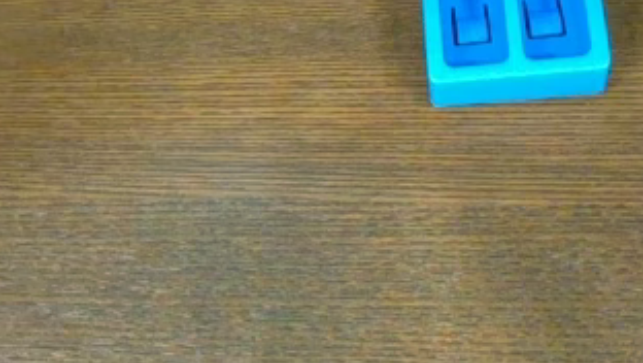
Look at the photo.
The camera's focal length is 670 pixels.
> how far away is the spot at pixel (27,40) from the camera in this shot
Roughly 26.2 cm.
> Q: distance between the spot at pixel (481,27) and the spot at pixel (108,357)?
The distance is about 15.1 cm.
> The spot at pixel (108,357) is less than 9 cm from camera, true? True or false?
False.
